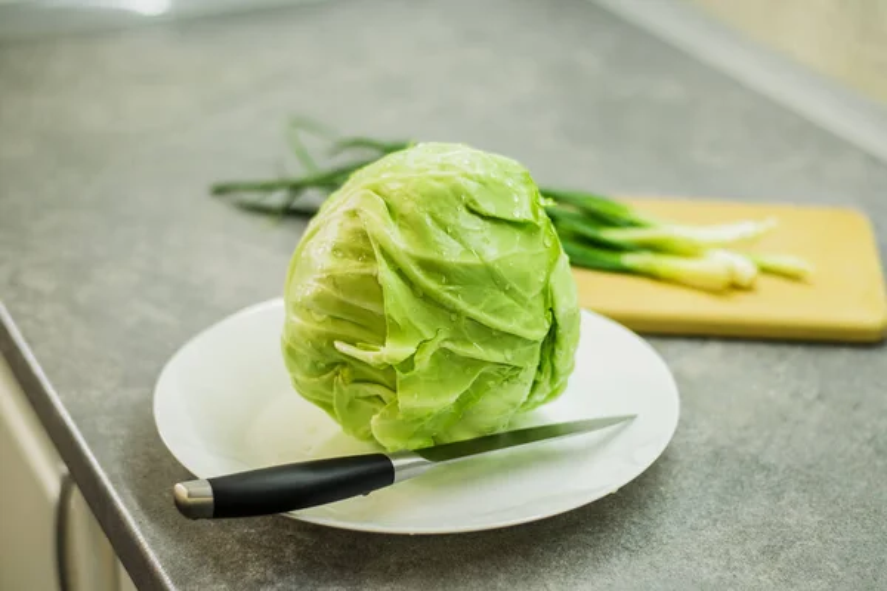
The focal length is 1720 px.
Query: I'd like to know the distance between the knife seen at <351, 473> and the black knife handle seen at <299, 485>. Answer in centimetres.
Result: 2.8 centimetres or so.
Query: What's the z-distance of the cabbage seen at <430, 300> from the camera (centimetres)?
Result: Somewhere near 81.2 centimetres.
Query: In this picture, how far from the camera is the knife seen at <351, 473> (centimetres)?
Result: That's 80.3 centimetres.
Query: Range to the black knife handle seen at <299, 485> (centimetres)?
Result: Estimated at 78.6 centimetres.
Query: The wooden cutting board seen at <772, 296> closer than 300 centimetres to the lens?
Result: Yes.
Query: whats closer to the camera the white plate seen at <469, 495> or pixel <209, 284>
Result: It looks like the white plate seen at <469, 495> is nearer.
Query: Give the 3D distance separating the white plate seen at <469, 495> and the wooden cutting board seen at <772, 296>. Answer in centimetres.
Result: It's about 32.7 centimetres.
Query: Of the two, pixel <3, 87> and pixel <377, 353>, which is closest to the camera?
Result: Pixel <377, 353>.
